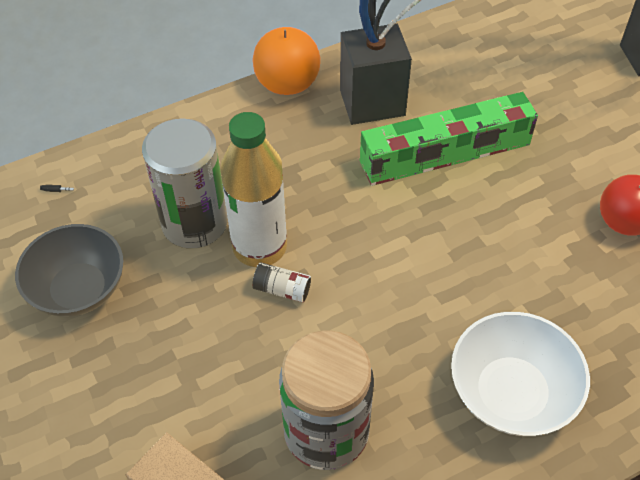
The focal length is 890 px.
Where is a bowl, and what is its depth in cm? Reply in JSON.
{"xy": [69, 270], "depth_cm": 85.7}
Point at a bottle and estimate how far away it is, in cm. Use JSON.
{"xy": [254, 192], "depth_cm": 76.7}
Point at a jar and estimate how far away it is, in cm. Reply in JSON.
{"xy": [326, 399], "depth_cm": 65.3}
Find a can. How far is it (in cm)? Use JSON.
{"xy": [186, 182], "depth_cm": 78.8}
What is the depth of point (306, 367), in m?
0.668
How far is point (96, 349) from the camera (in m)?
0.812
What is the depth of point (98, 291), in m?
0.843
